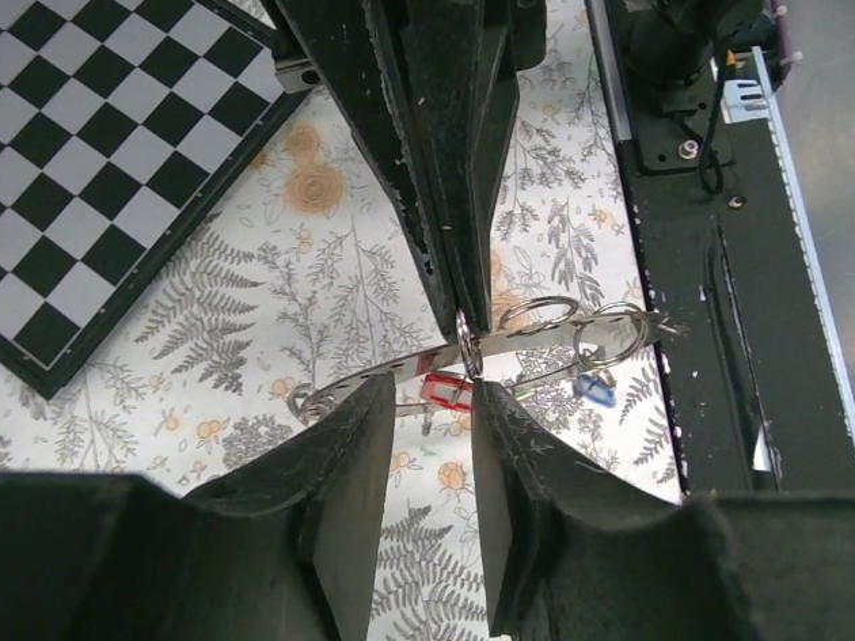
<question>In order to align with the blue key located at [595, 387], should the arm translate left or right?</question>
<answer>right</answer>
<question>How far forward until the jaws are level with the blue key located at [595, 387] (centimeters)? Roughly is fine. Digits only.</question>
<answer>15</answer>
